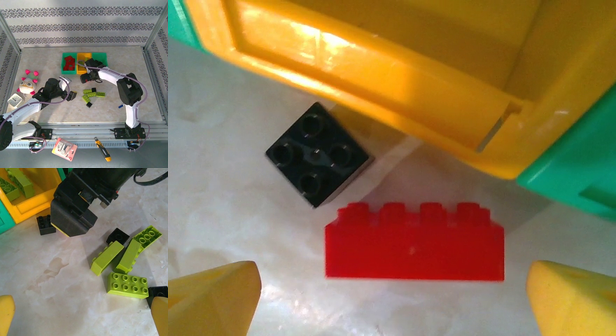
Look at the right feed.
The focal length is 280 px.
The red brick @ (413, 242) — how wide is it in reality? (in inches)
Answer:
1.0 in
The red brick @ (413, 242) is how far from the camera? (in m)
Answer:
0.097 m
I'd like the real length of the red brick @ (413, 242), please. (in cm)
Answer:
6.3 cm
